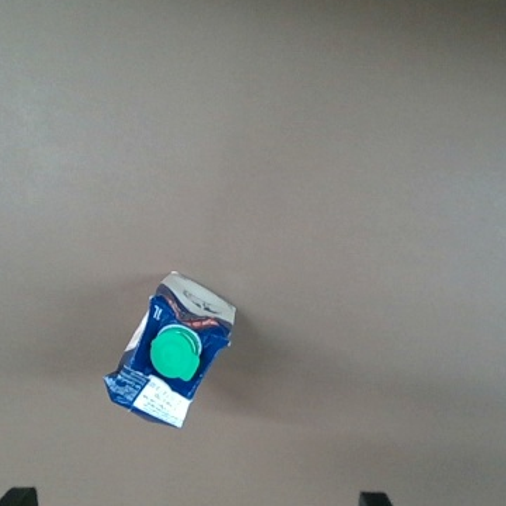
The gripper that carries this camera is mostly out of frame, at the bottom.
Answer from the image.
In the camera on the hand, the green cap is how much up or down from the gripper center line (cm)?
up 0.9
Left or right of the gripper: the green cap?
left
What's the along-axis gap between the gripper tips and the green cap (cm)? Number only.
19.3
